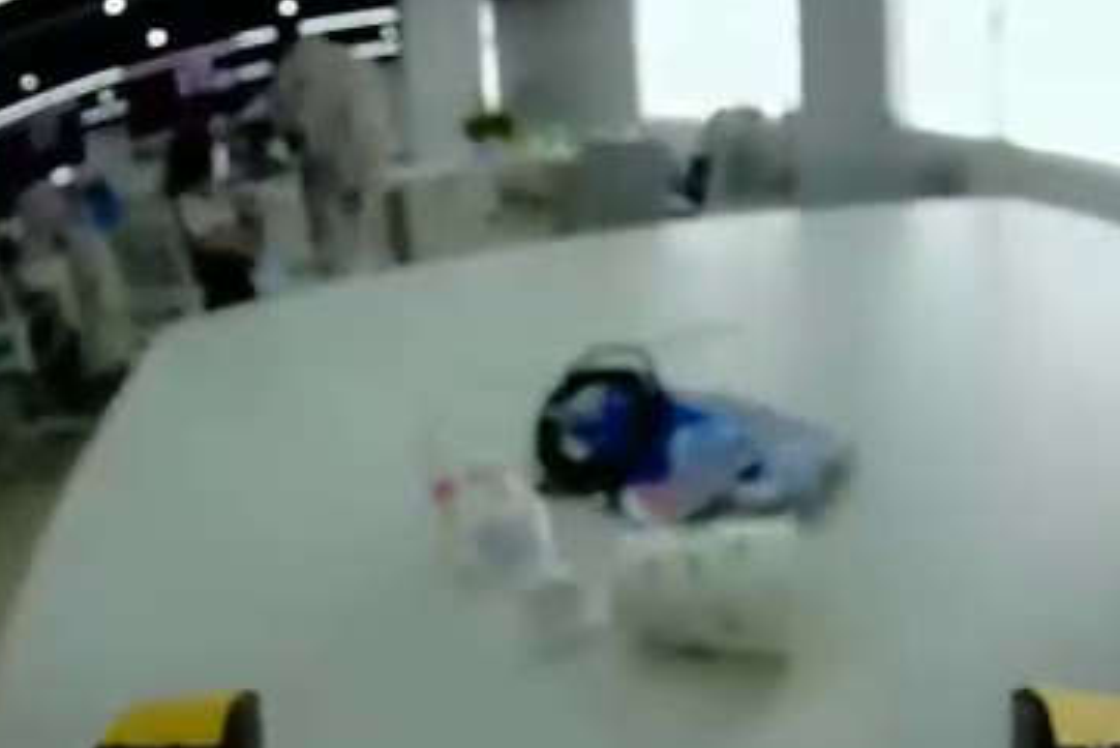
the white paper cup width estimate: 2.3 inches.
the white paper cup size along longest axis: 3.3 inches.
